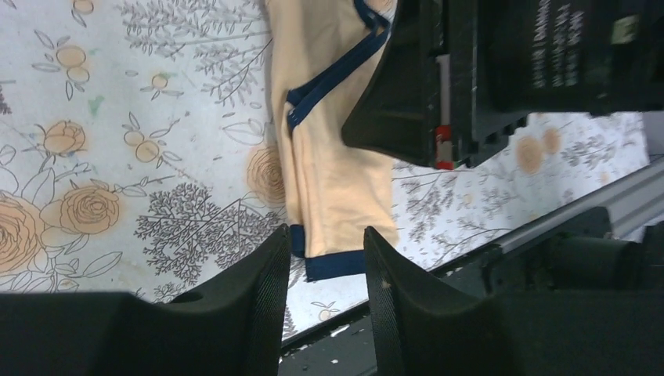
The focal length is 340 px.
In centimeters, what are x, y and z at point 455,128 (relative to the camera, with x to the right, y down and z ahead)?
(5.0, -2.6, 13.8)

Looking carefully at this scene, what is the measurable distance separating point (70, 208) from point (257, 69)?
0.440ft

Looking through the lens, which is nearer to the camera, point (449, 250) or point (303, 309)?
point (303, 309)

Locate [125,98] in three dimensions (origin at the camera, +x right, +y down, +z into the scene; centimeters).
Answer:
(-11.8, -5.3, 18.9)

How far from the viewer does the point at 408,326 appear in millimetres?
65

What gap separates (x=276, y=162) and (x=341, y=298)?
0.11 meters

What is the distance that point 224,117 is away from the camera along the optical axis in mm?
211

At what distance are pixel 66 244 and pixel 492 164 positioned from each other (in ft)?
1.06

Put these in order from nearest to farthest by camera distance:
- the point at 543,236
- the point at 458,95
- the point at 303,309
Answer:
the point at 458,95 → the point at 303,309 → the point at 543,236

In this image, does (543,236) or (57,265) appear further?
(543,236)

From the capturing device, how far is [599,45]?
0.341ft

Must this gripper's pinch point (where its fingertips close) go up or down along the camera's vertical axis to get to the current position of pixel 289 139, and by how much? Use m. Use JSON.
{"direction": "up", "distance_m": 0.050}

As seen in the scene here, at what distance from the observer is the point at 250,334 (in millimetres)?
72

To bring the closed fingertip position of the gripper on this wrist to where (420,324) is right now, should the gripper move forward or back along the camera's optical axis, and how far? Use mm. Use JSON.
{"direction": "back", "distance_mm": 92}

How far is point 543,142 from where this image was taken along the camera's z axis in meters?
0.35

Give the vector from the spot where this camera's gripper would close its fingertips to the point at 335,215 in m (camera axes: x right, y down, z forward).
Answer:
(0.003, -0.004, 0.065)

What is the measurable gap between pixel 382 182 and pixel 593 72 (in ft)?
0.46

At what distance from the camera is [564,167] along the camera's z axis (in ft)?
1.18

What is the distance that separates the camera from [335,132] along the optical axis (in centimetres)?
22.0

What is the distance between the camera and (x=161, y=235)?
0.638ft

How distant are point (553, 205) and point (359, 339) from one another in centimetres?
25.4

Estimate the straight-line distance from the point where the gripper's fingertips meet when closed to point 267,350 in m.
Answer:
0.07

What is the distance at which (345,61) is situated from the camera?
0.720 ft

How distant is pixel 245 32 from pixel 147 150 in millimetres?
97

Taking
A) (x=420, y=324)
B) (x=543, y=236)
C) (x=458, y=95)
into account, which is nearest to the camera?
(x=420, y=324)

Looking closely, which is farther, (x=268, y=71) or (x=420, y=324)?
(x=268, y=71)

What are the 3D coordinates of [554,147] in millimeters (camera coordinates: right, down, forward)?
(234, -47, 354)
